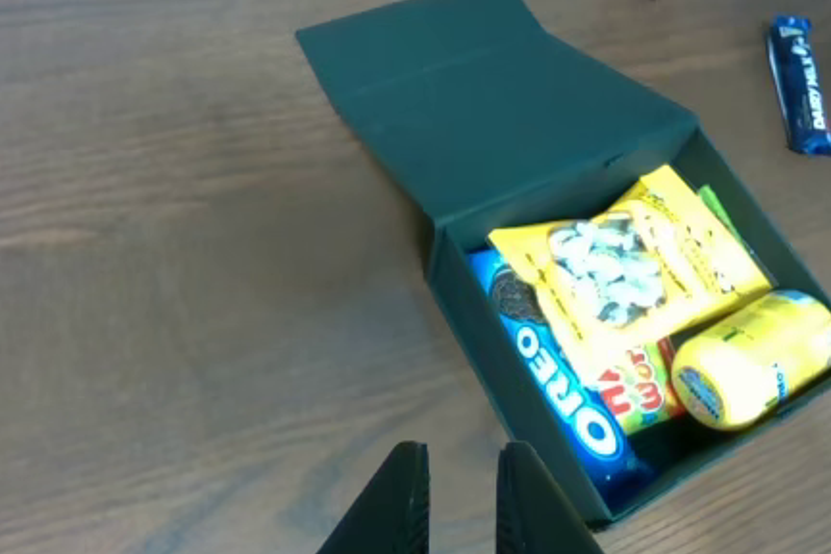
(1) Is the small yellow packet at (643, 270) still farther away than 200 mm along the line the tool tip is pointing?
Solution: yes
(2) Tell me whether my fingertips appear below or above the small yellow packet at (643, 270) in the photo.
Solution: below
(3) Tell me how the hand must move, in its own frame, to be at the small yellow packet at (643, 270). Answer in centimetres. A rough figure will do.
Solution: 12 cm to the right; 12 cm down; 29 cm forward
